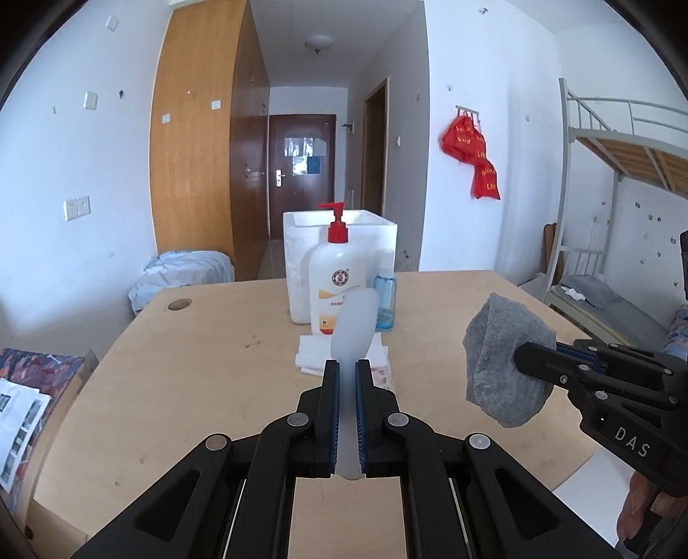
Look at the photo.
- I want to know how far the pale flexible strip at (x=354, y=327) is from the surface at (x=429, y=460). (Unit: feet)
- 0.3 ft
- The surface at (x=142, y=195) — depth (feet)?
- 4.0 ft
- Let me check the distance from the surface at (x=550, y=219) to the surface at (x=305, y=348). (Unit: feet)
- 8.7 ft
